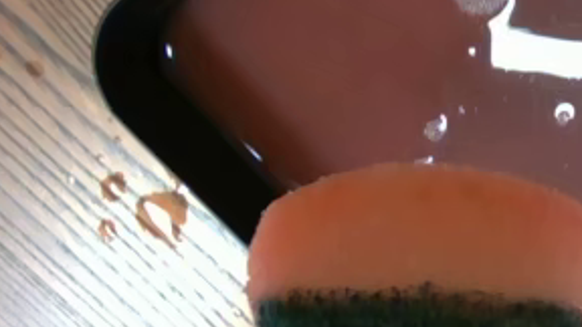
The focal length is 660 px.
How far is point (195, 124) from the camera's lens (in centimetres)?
23.9

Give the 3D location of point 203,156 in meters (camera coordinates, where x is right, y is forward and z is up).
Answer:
(-0.028, 0.229, 0.002)

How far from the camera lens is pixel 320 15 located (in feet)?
0.74

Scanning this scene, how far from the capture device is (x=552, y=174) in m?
0.23

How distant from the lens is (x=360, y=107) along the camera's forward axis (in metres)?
0.23

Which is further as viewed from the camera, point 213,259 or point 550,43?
point 213,259

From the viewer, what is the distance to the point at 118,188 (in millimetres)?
266

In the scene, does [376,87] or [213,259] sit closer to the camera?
[376,87]

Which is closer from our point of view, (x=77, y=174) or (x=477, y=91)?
(x=477, y=91)

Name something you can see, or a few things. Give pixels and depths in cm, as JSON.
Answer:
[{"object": "orange-and-green sponge", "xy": [445, 303], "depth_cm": 6.0}]

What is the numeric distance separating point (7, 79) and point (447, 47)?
0.514 ft

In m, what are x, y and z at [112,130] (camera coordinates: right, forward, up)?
(-0.063, 0.258, 0.012)

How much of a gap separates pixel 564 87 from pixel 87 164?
17.7 centimetres

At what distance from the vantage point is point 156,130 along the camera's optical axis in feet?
0.72

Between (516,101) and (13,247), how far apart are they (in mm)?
205

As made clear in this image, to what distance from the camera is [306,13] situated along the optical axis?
8.87 inches

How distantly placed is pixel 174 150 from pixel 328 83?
0.184 feet

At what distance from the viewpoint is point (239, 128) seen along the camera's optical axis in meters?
0.24
